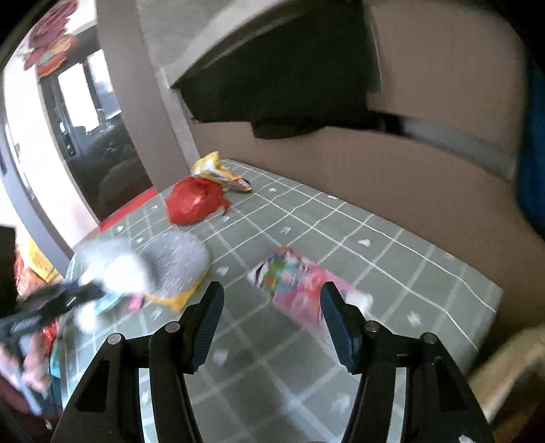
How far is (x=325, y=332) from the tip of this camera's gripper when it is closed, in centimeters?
7.7

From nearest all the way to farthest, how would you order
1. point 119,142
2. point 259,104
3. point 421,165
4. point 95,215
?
1. point 421,165
2. point 259,104
3. point 119,142
4. point 95,215

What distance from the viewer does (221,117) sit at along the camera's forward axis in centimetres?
46.1

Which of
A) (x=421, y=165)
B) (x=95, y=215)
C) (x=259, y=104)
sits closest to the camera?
(x=421, y=165)

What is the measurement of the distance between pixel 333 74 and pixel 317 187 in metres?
0.192

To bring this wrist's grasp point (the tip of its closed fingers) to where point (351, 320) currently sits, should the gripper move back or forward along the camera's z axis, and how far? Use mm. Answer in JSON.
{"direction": "back", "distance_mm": 51}

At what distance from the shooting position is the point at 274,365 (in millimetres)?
148

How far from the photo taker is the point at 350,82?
0.168m

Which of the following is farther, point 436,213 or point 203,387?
point 436,213

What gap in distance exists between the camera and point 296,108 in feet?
0.828

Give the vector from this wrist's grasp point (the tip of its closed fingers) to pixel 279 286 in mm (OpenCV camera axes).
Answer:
(6, 14, 55)

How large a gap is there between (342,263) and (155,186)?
0.864 metres

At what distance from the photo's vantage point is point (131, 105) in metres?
0.575

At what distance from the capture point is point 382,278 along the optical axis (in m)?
0.187

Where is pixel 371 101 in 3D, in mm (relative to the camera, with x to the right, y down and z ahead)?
(107, -137, 174)

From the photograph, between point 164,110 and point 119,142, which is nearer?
point 164,110

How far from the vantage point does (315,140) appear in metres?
0.283

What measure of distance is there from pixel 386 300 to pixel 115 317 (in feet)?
1.056

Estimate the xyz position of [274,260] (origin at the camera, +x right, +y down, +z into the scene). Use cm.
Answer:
(0.3, 3.0, 20.5)

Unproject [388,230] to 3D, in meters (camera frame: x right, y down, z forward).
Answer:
(0.145, 0.000, 0.232)

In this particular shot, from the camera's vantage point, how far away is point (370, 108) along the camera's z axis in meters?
0.181

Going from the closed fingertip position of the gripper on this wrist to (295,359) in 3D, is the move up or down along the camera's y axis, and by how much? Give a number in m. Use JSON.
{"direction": "down", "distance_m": 0.070}

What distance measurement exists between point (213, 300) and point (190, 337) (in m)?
0.030

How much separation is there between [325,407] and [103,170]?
2.024 metres

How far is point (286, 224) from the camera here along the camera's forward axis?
28.4 centimetres

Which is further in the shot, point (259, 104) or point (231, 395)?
point (259, 104)

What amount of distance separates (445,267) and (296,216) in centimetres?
20.8
